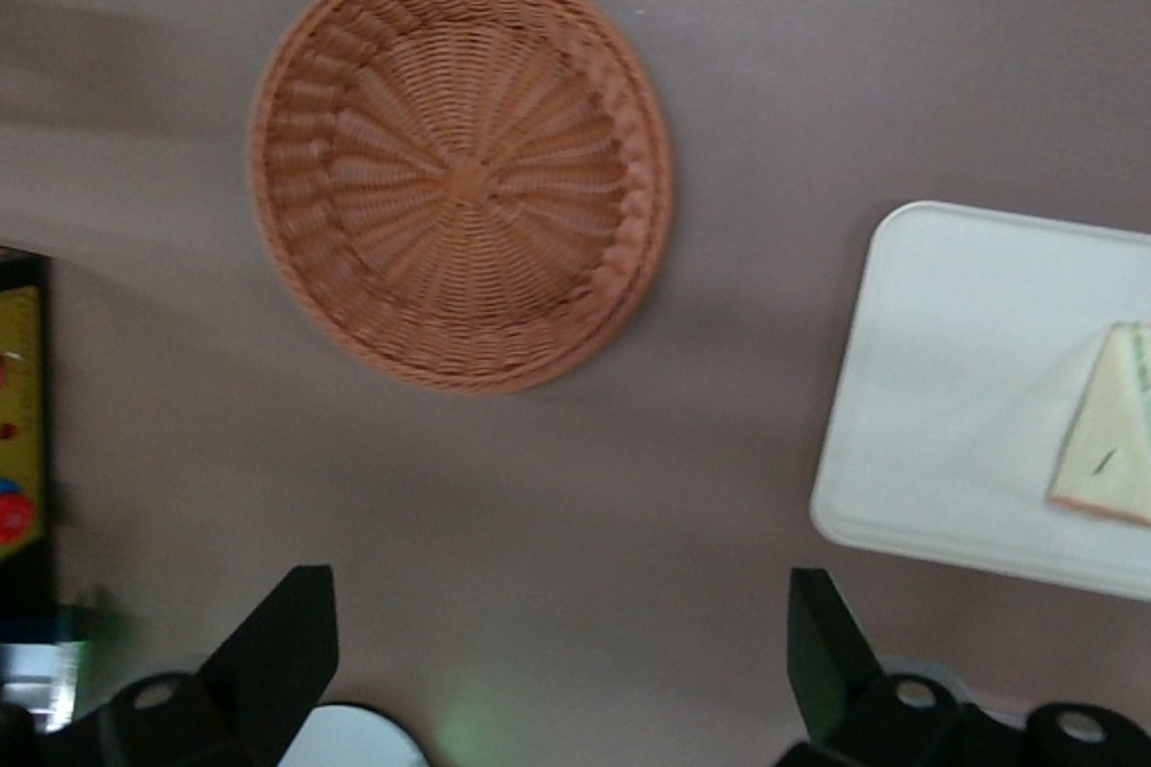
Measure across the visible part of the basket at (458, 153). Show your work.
Real size ≈ 28.8 cm
Edge pixels: (253, 171), (670, 171)
Apparent size = 670 − 253 = 417 px
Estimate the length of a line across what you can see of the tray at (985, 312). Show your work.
Real size ≈ 26.8 cm
Edge pixels: (1030, 577), (1095, 227)
Apparent size = √((1095 − 1030)² + (577 − 227)²) = 356 px
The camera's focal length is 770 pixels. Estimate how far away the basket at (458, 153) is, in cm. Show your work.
Distance = focal length × real size ÷ apparent size = 770 × 28.8 ÷ 417 = 53.2 cm
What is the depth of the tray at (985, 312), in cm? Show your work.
Distance = focal length × real size ÷ apparent size = 770 × 26.8 ÷ 356 = 58.0 cm
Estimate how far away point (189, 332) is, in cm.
62.7
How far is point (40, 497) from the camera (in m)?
0.663
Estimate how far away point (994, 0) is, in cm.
49.7
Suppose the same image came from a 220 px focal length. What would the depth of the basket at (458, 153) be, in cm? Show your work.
Distance = focal length × real size ÷ apparent size = 220 × 28.8 ÷ 417 = 15.2 cm
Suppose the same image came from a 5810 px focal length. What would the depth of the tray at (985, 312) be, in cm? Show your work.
Distance = focal length × real size ÷ apparent size = 5810 × 26.8 ÷ 356 = 437.4 cm
